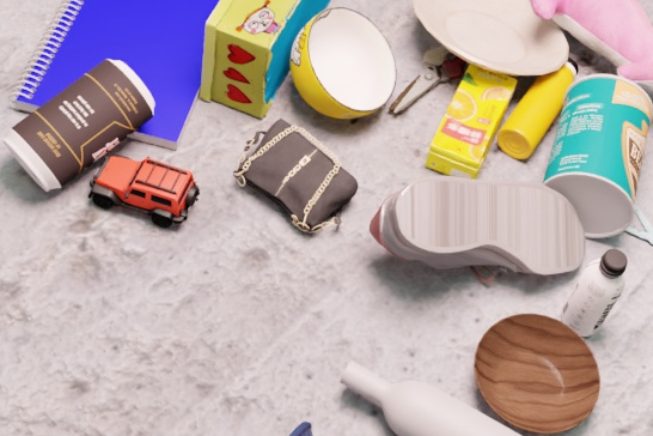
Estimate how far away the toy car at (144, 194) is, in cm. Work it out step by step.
Endpoints: (98, 173), (194, 203)
Real span ≈ 9.6 cm
Apparent span = √((194 - 98)² + (203 - 173)²) = 101 px
Focal length ≈ 1100 px
Distance from the camera = focal length · real span / apparent span = 1100 · 9.6 / 101 = 104.6 cm
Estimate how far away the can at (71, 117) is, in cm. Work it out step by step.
Endpoints: (23, 169), (141, 80)
Real span ≈ 14.1 cm
Apparent span = √((141 - 23)² + (169 - 80)²) = 148 px
Distance from the camera = focal length · real span / apparent span = 1100 · 14.1 / 148 = 104.8 cm
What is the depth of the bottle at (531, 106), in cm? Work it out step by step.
Endpoints: (569, 61), (507, 155)
Real span ≈ 12.5 cm
Apparent span = √((569 - 507)² + (155 - 61)²) = 113 px
Distance from the camera = focal length · real span / apparent span = 1100 · 12.5 / 113 = 121.7 cm
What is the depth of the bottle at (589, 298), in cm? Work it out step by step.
Endpoints: (622, 251), (572, 329)
Real span ≈ 8.8 cm
Apparent span = √((622 - 572)² + (329 - 251)²) = 93 px
Distance from the camera = focal length · real span / apparent span = 1100 · 8.8 / 93 = 104.1 cm
